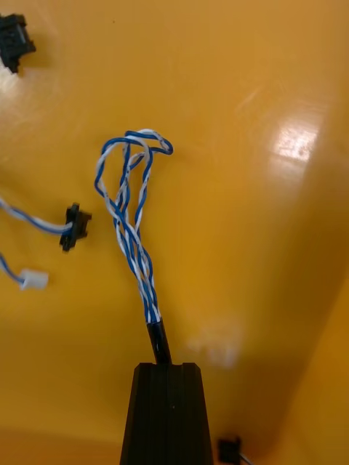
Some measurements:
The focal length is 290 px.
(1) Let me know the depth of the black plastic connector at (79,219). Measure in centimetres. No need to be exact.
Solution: 9 centimetres.
